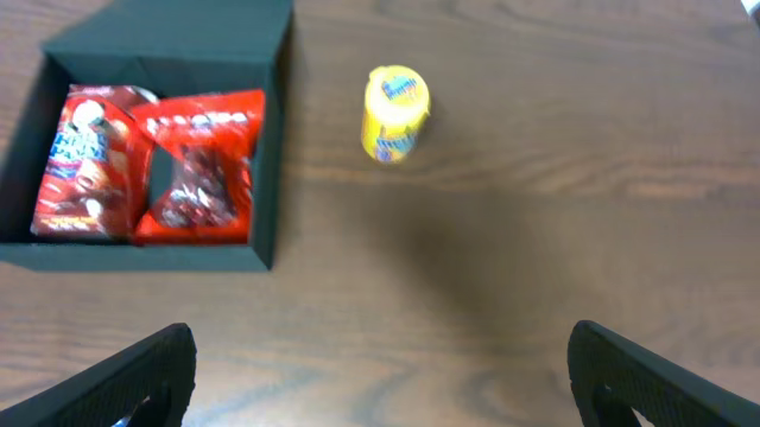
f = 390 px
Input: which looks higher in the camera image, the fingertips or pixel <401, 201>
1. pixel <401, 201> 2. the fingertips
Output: 1
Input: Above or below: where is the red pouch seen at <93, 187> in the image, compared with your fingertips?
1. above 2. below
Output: 1
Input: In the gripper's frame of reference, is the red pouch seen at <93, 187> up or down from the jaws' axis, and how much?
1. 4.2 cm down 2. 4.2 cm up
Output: 1
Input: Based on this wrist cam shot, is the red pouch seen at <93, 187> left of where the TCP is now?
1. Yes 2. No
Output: 1
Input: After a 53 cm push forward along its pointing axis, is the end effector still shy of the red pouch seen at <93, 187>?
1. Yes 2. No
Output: 2
